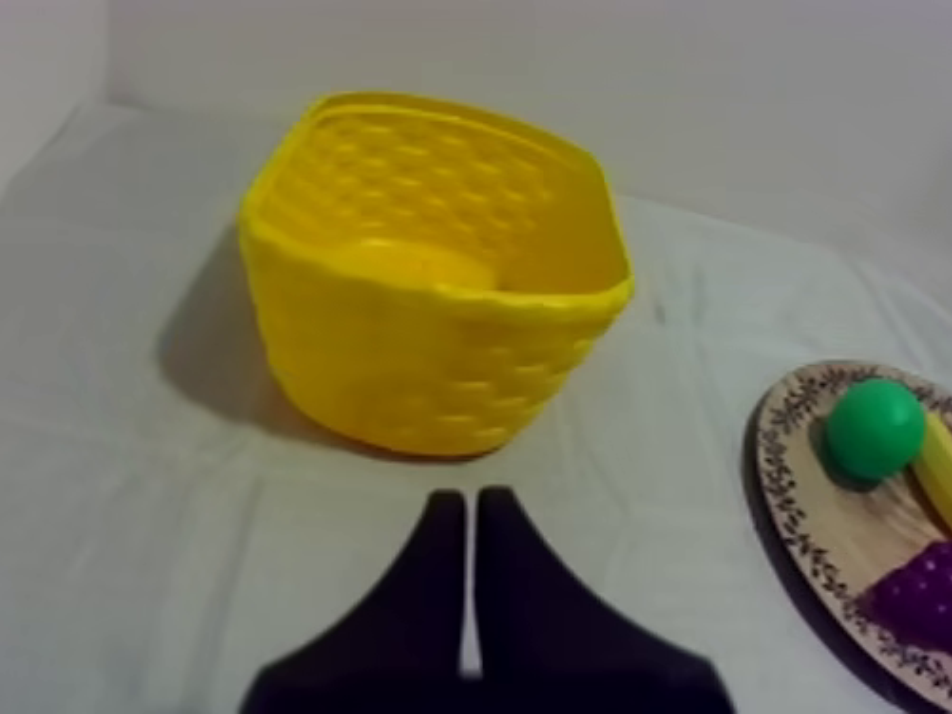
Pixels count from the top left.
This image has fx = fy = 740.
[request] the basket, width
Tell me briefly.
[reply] The estimated width of the basket is 17.6 cm.
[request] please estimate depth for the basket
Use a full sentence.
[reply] In this image, the depth of the basket is roughly 32.8 cm.
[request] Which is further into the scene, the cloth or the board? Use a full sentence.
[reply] From the camera's viewpoint, the farther of the cloth and the board is the board.
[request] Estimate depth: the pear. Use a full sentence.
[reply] The picture puts the pear at a depth of 40.7 cm.
